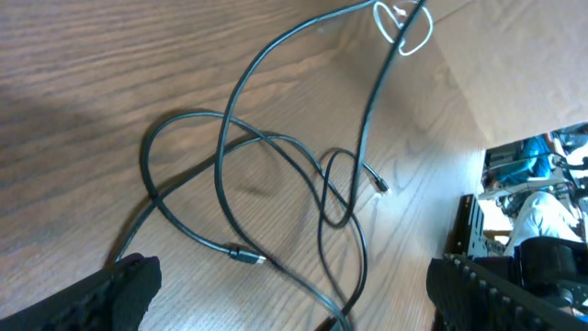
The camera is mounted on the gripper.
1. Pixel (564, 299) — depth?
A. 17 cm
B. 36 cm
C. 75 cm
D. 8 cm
B.
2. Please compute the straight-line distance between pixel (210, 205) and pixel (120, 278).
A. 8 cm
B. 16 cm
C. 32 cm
B.
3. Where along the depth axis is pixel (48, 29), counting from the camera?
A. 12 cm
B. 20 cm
B.
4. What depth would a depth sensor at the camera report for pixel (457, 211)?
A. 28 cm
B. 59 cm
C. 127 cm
B.
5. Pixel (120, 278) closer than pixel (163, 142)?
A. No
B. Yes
B.
